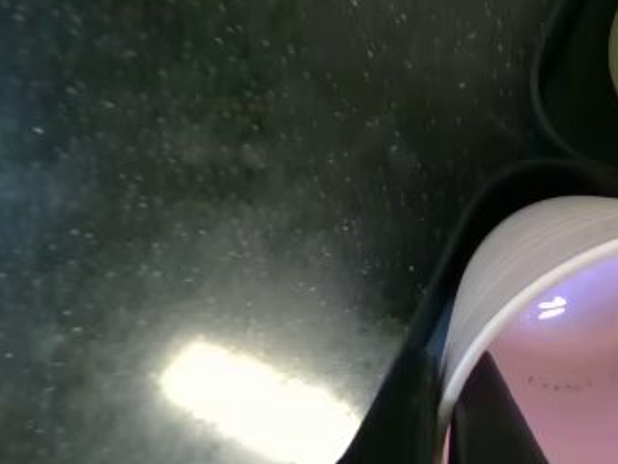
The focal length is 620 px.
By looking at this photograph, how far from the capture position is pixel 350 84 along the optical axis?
0.178 metres

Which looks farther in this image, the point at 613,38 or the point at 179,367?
the point at 179,367

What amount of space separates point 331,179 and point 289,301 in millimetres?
37

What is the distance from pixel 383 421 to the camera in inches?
3.06

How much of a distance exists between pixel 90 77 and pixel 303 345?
0.329 feet

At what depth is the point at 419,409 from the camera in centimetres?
7.8

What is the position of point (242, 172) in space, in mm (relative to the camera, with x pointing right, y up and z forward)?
(-18, 18, 184)

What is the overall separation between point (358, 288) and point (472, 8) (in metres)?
0.088

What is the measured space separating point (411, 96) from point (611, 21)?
0.064 m

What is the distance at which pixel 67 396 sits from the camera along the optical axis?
0.194m

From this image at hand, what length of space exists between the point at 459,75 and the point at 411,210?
4.2 cm

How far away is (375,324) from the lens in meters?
0.179

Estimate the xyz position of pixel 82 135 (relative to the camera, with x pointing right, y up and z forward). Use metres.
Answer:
(-0.065, 0.028, 0.192)

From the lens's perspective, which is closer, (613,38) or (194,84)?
(613,38)

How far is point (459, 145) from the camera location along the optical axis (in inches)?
6.84

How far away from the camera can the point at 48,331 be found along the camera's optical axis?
0.639 ft

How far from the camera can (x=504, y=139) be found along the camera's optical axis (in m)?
0.172

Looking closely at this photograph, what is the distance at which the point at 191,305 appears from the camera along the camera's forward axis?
18.8 cm

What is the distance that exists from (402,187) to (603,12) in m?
0.080

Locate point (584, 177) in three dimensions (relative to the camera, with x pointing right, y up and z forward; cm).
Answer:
(7.7, 1.5, 16.2)
